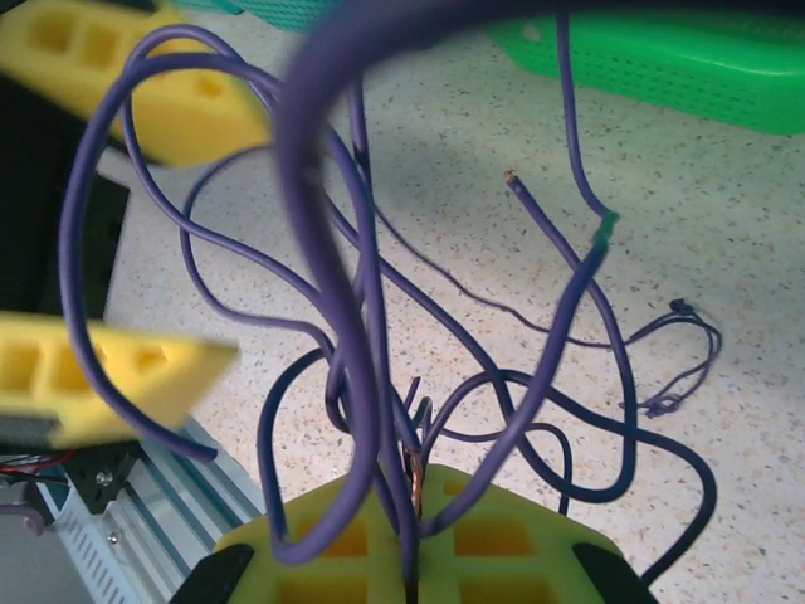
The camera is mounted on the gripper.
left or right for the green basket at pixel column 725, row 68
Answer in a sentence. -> To reach the green basket at pixel column 725, row 68, the hand has to go right.
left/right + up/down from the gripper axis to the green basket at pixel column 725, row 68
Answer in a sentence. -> The in-plane displacement from the gripper axis to the green basket at pixel column 725, row 68 amounts to 0.110 m right and 0.072 m up.
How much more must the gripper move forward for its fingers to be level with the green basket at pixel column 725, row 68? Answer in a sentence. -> Moving straight along its axis, the tool tip reaches the level of the green basket at pixel column 725, row 68 after 0.122 m.
